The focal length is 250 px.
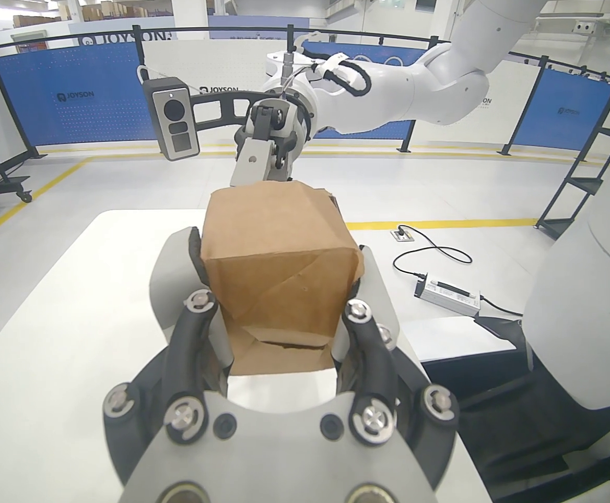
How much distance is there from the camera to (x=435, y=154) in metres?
3.127

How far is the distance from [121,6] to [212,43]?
258.2 centimetres

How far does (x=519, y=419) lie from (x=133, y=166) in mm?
3091

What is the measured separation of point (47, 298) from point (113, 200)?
1872 millimetres

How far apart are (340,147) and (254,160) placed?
10.643 ft

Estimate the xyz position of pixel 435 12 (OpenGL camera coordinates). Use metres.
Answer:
(1.940, 3.528, -3.568)

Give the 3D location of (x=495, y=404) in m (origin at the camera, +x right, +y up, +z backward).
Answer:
(0.449, -0.358, -0.592)

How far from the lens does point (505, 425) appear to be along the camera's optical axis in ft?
1.810

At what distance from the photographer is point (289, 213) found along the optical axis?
117 mm

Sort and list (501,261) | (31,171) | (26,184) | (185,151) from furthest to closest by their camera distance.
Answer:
(31,171) → (26,184) → (501,261) → (185,151)

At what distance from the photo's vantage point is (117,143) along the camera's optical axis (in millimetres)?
2629

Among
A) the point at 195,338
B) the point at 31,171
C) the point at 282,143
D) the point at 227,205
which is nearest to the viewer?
the point at 195,338

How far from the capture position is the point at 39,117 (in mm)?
2216

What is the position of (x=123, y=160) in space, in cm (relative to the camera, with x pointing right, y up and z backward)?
(-194.8, 98.5, -246.8)

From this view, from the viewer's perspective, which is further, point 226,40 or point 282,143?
point 226,40

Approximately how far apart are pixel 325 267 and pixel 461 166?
11.026 ft

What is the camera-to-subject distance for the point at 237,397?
0.287m

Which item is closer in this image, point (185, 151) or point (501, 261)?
point (185, 151)

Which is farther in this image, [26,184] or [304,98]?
[26,184]

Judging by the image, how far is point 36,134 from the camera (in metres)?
2.314

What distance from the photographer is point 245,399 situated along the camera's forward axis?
0.941ft

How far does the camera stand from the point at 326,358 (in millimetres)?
126

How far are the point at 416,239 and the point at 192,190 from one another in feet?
5.719
